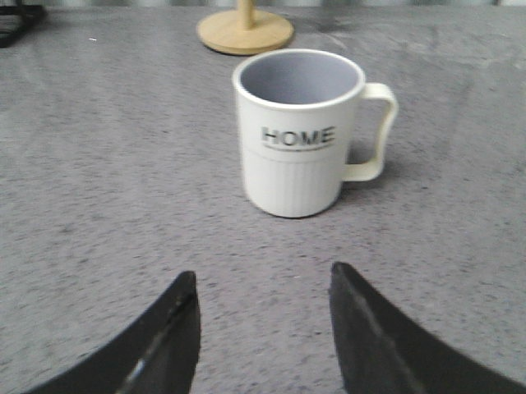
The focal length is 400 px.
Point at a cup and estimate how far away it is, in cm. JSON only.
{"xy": [299, 131], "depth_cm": 24.3}
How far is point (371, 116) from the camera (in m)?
0.401
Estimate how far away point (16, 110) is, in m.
0.420
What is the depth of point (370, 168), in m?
0.316
